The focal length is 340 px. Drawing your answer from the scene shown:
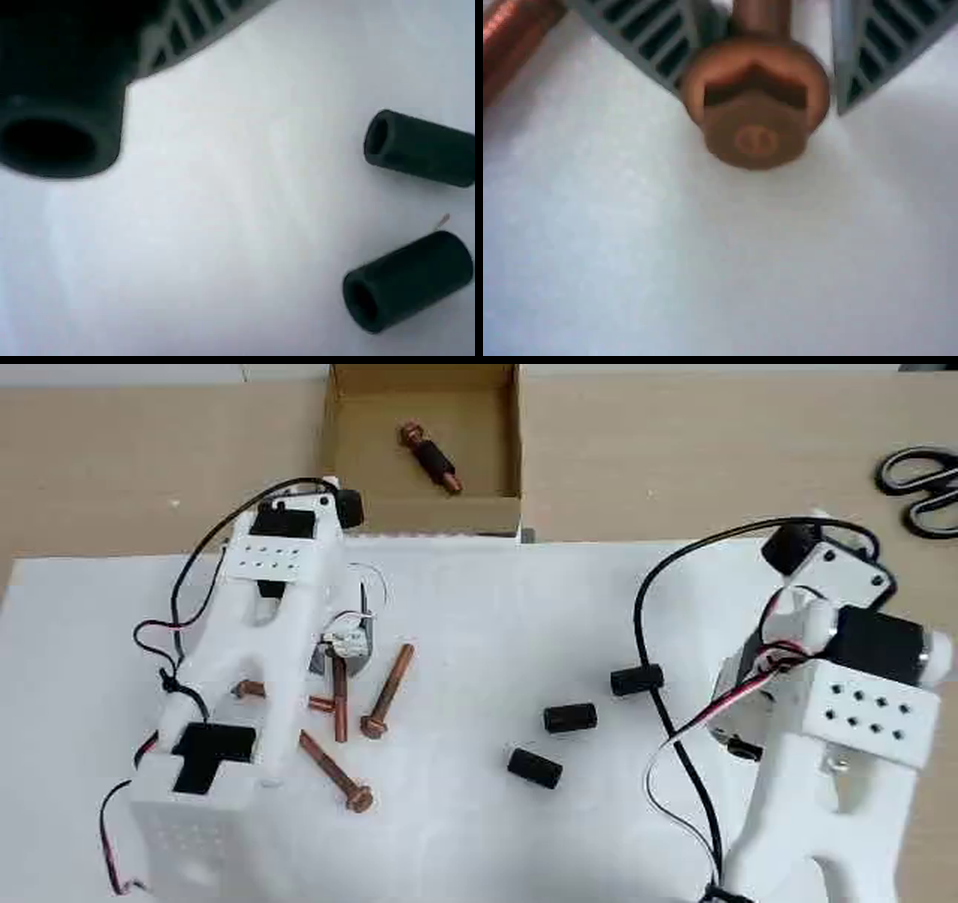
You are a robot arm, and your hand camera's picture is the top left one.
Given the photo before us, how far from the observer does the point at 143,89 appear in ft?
0.681

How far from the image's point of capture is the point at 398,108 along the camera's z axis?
20.0 cm
